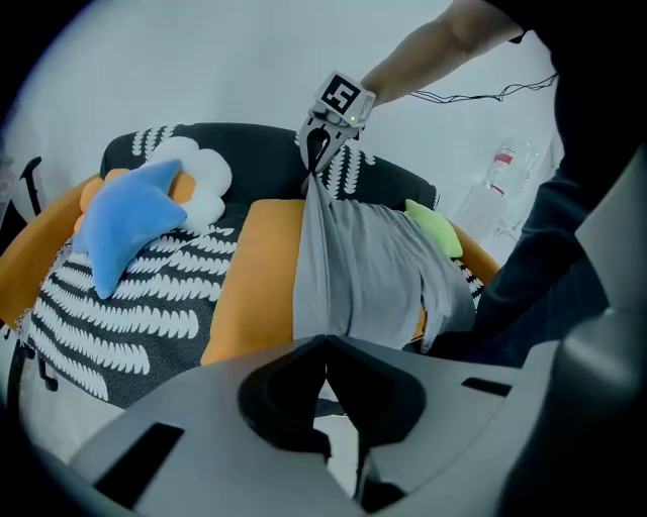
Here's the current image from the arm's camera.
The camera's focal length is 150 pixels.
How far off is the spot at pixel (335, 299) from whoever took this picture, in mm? approx. 163 mm
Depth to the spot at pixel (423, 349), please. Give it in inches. approx. 9.8 in
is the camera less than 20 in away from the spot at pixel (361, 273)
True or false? true
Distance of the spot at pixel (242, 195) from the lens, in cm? approx. 46.1 cm
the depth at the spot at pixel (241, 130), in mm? approx. 367 mm
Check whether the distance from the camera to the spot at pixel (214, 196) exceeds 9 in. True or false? true
